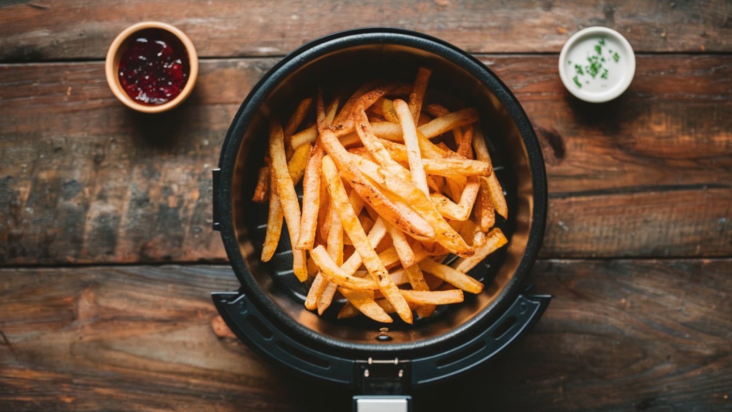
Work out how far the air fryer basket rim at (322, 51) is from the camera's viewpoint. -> 17.6 inches
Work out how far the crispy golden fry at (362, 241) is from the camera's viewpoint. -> 17.6 inches
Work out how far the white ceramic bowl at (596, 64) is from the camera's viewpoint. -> 21.1 inches
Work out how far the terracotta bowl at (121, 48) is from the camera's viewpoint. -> 20.5 inches
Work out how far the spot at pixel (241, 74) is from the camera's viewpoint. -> 21.6 inches
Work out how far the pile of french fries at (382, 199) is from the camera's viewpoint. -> 17.3 inches
